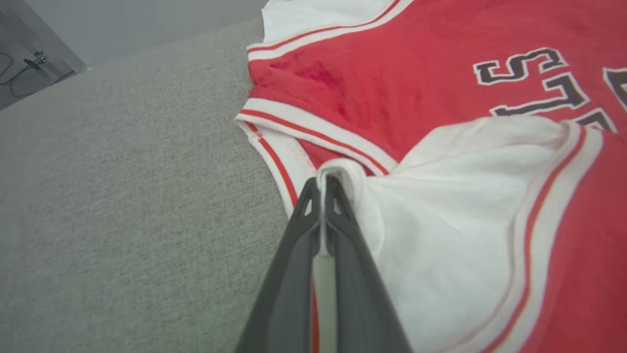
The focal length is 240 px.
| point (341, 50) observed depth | 165 mm |
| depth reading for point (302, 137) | 137 mm |
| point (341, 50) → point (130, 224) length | 168 mm |
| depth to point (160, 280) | 111 mm |
